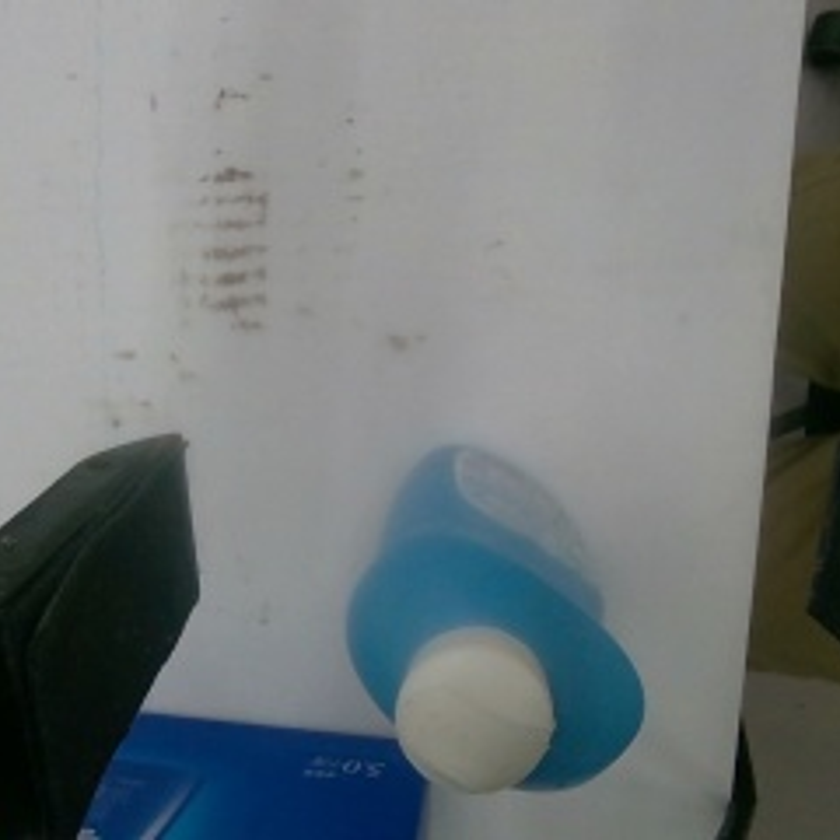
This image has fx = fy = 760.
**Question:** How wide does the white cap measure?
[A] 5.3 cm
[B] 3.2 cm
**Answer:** B

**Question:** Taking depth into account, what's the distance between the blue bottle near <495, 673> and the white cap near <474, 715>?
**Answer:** 0.9 cm.

